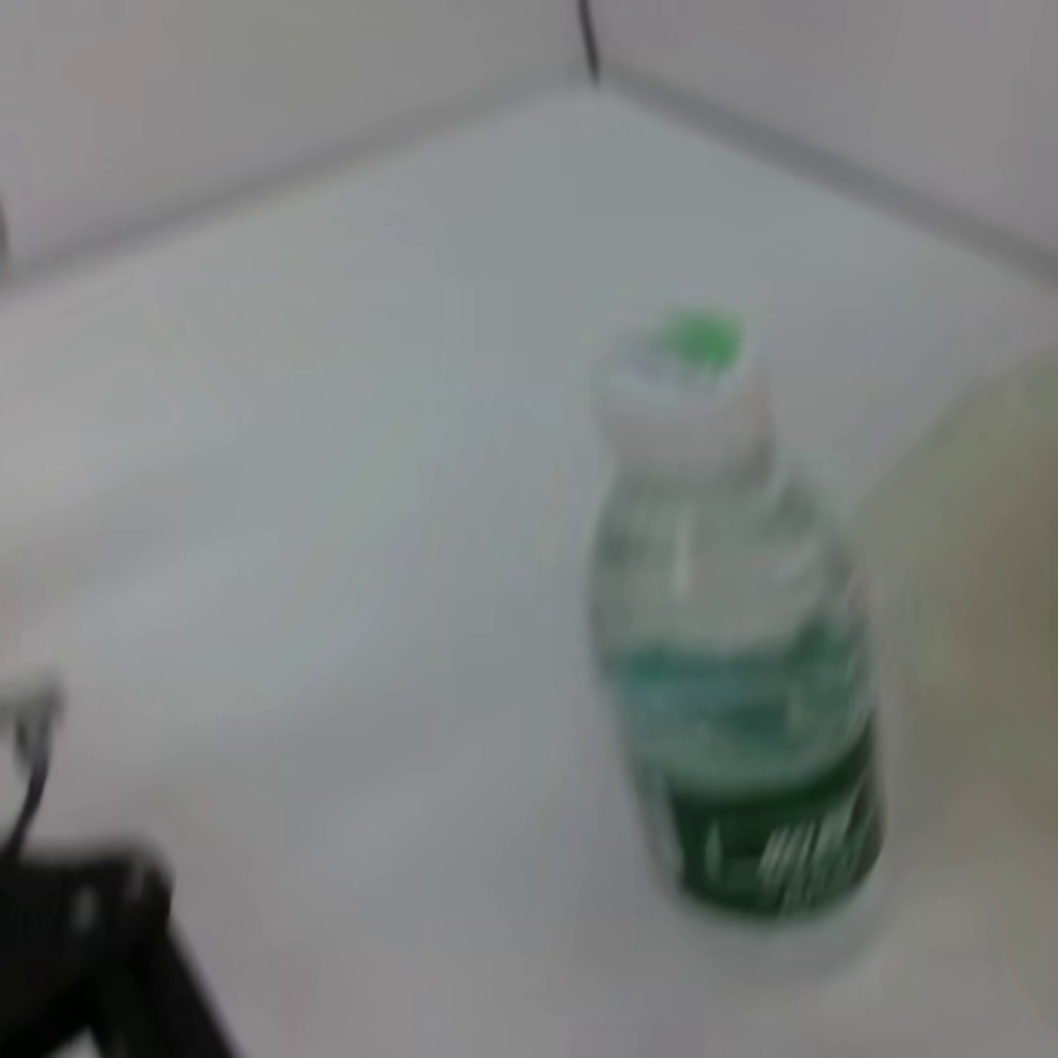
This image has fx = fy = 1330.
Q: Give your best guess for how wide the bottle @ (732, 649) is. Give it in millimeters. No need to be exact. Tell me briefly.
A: A grasp on the bottle @ (732, 649) requires a jaw opening of about 56 mm.
